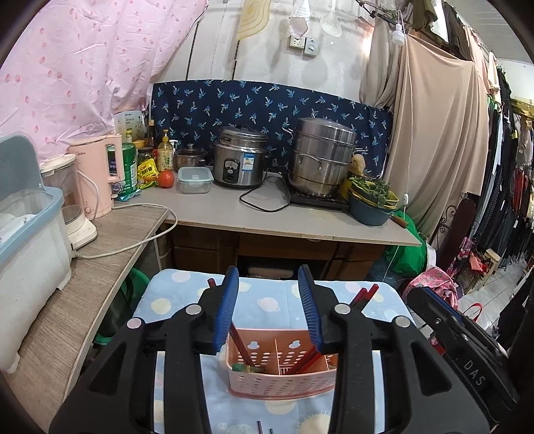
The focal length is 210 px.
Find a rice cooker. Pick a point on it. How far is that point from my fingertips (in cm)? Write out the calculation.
Where the fingertips would meet: pixel (267, 270), depth ≈ 13.1 cm
Rice cooker: pixel (242, 159), depth ≈ 84.6 cm
Forward = object depth − fingertip depth = 84.6 − 13.1 = 71.5 cm
Right of the fingertips ≈ -10.8 cm
Down from the fingertips ≈ -27.9 cm
Total distance = √(forward² + right² + down²) = √(71.5² + (-10.8)² + (-27.9)²) = 77.5 cm
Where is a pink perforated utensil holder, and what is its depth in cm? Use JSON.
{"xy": [273, 350], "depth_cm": 24.3}
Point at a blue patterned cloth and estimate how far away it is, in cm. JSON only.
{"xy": [193, 109], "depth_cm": 98.7}
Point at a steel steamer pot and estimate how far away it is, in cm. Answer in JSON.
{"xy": [323, 145], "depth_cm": 75.8}
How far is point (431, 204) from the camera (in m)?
1.090
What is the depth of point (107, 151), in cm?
47.4
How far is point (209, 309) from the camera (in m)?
0.082
